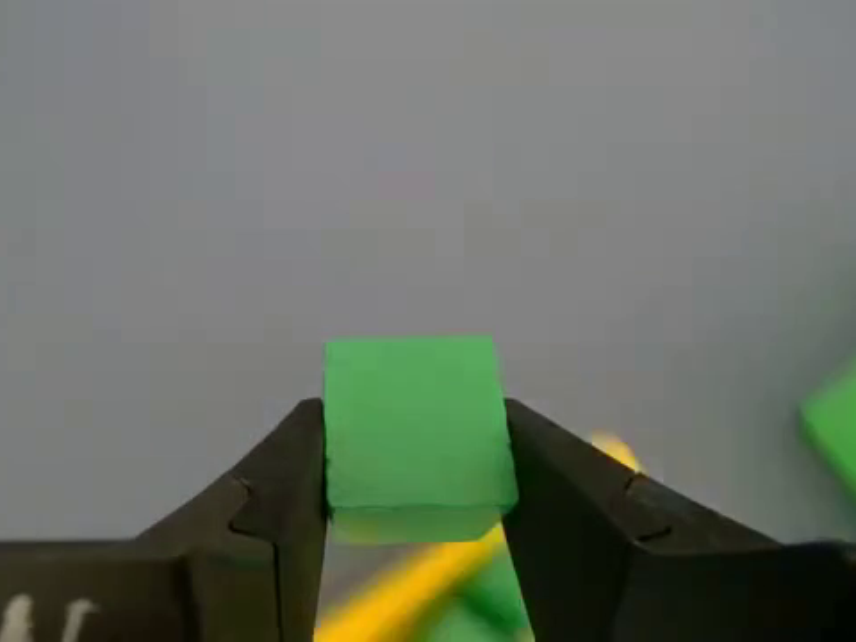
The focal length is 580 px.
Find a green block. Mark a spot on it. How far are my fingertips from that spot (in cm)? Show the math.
Where the fingertips would meet: pixel (408, 421), depth ≈ 10.9 cm
Green block: pixel (418, 453), depth ≈ 9.4 cm
Forward = object depth - fingertip depth = 9.4 - 10.9 = -1.5 cm
Right of the fingertips ≈ 0.0 cm
Down from the fingertips ≈ 0.3 cm
Distance = sqrt(forward^2 + right^2 + down^2) = sqrt((-1.5)^2 + 0.0^2 + 0.3^2) = 1.5 cm
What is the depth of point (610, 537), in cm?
6.2
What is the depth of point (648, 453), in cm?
22.4
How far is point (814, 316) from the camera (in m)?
0.240
